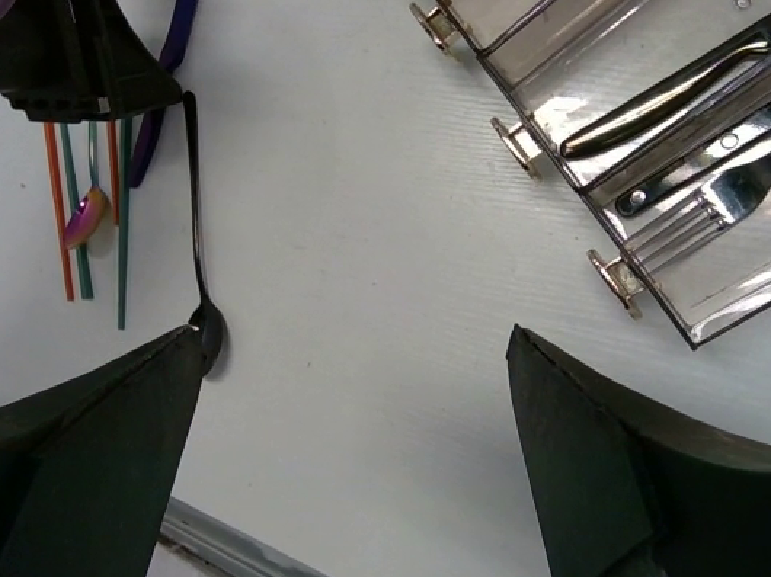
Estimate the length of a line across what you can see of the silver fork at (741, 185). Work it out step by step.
Real span: about 2.3 cm
Edges: (728, 167), (758, 207)
Span in the image = sqrt((758 - 728)^2 + (207 - 167)^2) = 50 px
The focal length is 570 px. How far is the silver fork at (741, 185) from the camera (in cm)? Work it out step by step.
Distance from the camera = focal length * real span / span in the image = 570 * 2.3 / 50 = 26.2 cm
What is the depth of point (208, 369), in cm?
40.0
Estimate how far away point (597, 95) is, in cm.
29.9
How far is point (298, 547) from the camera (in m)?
0.388
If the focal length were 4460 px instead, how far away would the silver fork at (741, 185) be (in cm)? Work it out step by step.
Distance from the camera = focal length * real span / span in the image = 4460 * 2.3 / 50 = 205.2 cm
